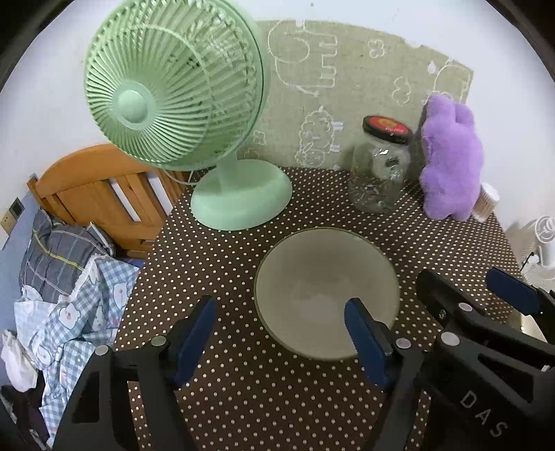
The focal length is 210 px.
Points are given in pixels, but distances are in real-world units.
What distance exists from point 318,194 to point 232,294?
0.692 ft

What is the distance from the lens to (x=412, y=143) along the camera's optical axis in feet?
1.026

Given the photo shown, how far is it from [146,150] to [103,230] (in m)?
0.698

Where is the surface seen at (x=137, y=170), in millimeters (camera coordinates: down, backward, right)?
(-162, -391, -324)

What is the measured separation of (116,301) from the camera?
509mm

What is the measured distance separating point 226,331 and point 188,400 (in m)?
0.093

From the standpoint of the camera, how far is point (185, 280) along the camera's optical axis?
25.3 cm

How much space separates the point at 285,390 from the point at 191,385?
0.327 ft

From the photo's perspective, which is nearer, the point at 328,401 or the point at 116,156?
the point at 328,401

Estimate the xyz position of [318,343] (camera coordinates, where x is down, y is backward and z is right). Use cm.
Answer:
(7.7, -14.6, 3.0)

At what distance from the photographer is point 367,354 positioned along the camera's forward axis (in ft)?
0.257

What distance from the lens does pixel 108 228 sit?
597 millimetres

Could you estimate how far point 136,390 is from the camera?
160mm

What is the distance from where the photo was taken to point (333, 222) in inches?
11.91

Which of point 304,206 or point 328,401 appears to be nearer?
point 328,401

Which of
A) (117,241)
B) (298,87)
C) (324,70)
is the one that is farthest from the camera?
(117,241)

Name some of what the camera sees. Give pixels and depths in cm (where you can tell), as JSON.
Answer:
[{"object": "green desk fan", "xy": [180, 104], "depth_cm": 12.5}, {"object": "brown dotted tablecloth", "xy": [225, 257], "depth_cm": 27.5}, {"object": "large grey-green bowl", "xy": [326, 291]}]

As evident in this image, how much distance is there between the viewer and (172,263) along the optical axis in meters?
0.270
